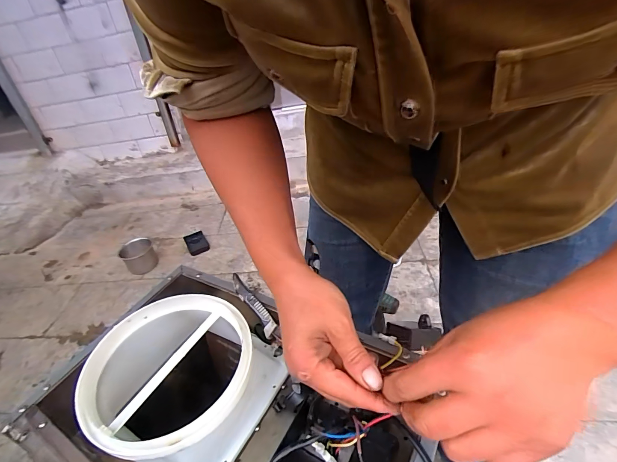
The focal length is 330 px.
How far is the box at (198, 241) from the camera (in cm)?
163.5
